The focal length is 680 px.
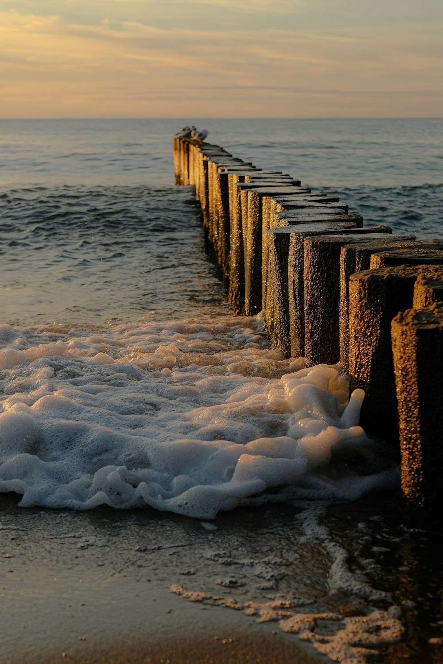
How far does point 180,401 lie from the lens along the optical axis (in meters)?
3.88

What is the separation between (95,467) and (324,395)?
1.14 m

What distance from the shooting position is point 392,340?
2439 mm

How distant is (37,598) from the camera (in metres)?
2.10

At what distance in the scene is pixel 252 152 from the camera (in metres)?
31.3

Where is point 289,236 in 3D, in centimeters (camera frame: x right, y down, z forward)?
(44, -62, 442)

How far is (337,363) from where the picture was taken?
3.72 m

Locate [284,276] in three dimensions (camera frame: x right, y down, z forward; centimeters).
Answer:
(42, -37, 451)

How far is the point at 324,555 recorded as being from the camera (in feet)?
7.59

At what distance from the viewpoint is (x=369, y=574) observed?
86.7 inches

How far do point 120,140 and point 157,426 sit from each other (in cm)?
4942

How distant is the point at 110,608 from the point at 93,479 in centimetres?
90

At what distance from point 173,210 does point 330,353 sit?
10.1m

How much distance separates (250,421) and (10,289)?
5.30 metres

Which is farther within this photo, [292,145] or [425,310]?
[292,145]

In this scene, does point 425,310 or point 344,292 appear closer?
point 425,310

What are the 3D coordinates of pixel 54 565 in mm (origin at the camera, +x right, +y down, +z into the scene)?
(-563, 786, 2289)

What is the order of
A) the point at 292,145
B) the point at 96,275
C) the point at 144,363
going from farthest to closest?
the point at 292,145 > the point at 96,275 > the point at 144,363

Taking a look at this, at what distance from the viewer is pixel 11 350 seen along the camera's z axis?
4.88 m

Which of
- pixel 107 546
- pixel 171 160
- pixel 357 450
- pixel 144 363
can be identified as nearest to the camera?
pixel 107 546

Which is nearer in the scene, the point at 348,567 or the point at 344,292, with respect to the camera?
the point at 348,567

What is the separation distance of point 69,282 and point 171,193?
735cm

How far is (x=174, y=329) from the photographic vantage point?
5820 mm
